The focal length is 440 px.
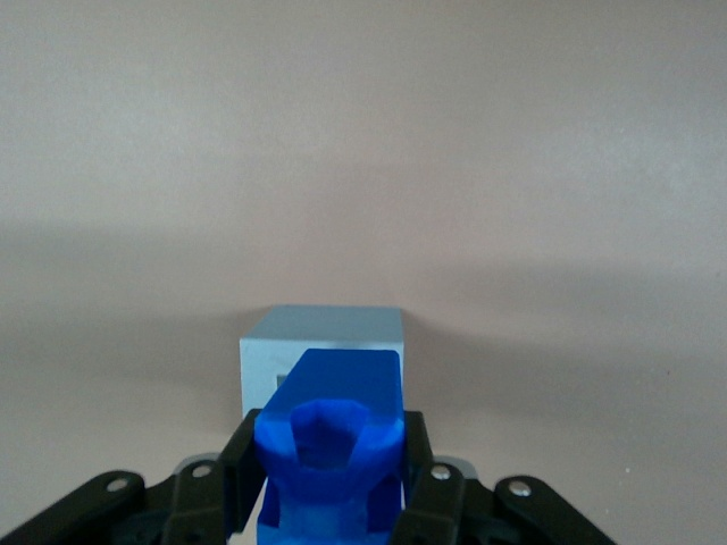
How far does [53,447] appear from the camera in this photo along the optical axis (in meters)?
0.337

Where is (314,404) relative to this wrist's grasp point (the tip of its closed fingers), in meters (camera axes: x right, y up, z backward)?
(-0.008, 0.010, 0.012)

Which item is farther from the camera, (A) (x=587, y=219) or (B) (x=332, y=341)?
(A) (x=587, y=219)

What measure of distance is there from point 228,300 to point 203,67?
0.159 metres

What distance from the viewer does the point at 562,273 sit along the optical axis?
305 mm

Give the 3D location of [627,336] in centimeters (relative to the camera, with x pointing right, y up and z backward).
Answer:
(18.5, -4.6, -31.1)

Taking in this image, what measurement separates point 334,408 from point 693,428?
315mm

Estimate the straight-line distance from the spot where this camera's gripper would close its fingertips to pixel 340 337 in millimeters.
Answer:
92

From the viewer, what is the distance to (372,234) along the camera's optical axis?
0.304 m

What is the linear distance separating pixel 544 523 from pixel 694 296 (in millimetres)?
295

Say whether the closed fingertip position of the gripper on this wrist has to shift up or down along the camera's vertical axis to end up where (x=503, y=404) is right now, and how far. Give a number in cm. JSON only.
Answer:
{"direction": "down", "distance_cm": 4.4}

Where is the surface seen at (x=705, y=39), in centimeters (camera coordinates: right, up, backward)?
(21.7, 15.1, -27.9)

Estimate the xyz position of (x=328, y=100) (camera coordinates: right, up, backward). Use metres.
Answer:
(-0.026, 0.115, -0.291)

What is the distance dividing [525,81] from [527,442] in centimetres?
25.7

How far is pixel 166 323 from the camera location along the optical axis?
0.318 m

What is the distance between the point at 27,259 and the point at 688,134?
0.468 meters

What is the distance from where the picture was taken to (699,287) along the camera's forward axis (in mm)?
304

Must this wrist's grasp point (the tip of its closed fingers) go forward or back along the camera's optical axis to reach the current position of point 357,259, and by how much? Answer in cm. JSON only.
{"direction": "forward", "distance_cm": 15.2}

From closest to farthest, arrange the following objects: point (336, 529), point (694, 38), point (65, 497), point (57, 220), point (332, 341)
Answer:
point (65, 497) < point (336, 529) < point (332, 341) < point (694, 38) < point (57, 220)

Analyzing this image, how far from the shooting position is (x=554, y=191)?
0.296m

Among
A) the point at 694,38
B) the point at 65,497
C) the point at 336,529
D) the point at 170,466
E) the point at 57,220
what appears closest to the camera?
the point at 65,497

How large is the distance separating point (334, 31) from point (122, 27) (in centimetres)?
14.1

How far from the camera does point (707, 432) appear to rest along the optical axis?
0.321 meters

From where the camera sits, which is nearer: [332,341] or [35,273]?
[332,341]

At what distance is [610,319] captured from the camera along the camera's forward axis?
0.309 m

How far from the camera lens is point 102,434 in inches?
13.14

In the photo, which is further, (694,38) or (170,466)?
(170,466)
